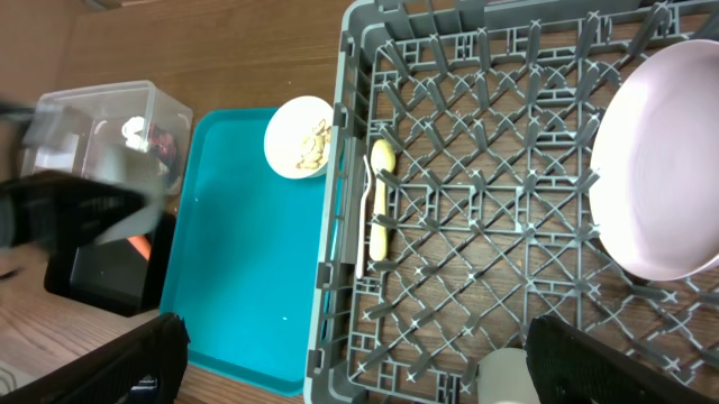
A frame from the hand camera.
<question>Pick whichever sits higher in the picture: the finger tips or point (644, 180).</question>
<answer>point (644, 180)</answer>
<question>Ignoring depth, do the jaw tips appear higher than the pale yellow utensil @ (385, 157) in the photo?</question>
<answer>no</answer>
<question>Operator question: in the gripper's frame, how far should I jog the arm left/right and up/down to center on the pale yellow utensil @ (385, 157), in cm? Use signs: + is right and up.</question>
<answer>3.5, -7.3</answer>
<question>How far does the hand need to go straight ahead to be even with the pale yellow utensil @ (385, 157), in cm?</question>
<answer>37.6</answer>
